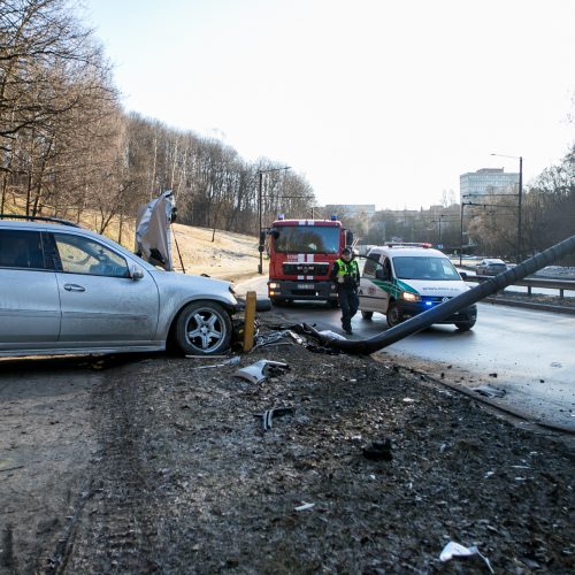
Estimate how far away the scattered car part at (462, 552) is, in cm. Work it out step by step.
Edges: (439, 555), (493, 569)
True size ≈ 26.8 cm
Size in pixels = √((493 - 439)² + (569 - 555)²) = 56 px
Focal length ≈ 600 px
Depth = focal length · true size / size in pixels = 600 · 26.8 / 56 = 287.1 cm
